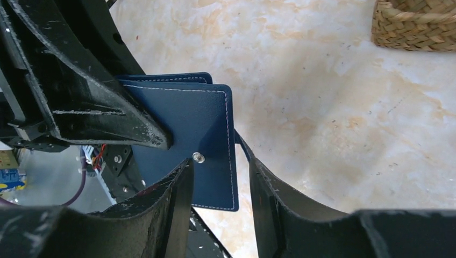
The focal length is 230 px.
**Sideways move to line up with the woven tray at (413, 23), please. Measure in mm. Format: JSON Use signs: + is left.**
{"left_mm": -128}

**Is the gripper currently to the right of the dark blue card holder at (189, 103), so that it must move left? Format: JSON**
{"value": true}

